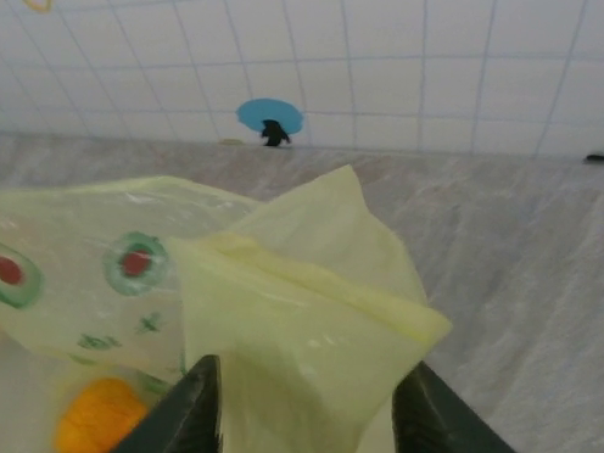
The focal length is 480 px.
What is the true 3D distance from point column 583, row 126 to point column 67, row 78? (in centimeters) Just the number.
64
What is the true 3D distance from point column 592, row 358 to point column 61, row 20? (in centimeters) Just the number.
66
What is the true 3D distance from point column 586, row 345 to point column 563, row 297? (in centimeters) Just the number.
4
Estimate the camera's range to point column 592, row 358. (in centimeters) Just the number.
38
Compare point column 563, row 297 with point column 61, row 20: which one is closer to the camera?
point column 563, row 297
